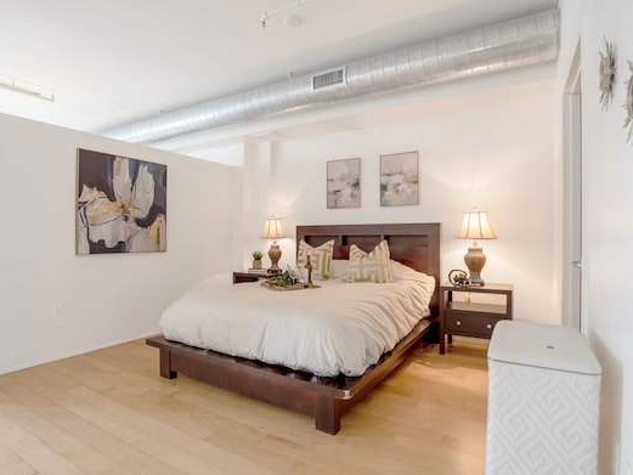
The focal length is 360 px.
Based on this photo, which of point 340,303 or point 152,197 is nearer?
point 340,303

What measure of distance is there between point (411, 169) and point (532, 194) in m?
1.27

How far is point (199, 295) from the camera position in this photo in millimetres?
2902

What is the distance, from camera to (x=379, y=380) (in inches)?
101

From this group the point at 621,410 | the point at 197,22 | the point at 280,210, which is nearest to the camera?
the point at 621,410

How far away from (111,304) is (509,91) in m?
4.60

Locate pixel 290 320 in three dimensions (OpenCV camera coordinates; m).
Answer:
(-0.17, 0.54, 2.35)

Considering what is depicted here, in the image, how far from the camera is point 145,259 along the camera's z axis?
14.0ft

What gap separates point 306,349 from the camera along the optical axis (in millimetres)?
2222

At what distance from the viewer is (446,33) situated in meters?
3.27

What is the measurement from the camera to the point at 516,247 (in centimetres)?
374

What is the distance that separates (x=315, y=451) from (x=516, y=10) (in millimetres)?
3572

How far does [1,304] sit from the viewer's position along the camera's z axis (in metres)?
3.01

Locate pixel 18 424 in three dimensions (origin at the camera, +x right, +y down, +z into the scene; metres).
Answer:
(-1.85, 1.16, 2.17)

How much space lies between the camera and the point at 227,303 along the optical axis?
2680 millimetres

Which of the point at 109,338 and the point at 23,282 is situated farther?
the point at 109,338

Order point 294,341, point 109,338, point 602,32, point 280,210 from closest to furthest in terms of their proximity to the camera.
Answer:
point 602,32
point 294,341
point 109,338
point 280,210

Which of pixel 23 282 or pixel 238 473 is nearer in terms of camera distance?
pixel 238 473

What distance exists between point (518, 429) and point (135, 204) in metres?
4.11

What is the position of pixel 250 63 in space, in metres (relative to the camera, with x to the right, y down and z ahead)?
(-0.70, -1.83, 3.77)

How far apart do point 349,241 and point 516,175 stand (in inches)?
77.6

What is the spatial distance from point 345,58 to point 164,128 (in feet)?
9.04

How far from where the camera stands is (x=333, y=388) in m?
2.10
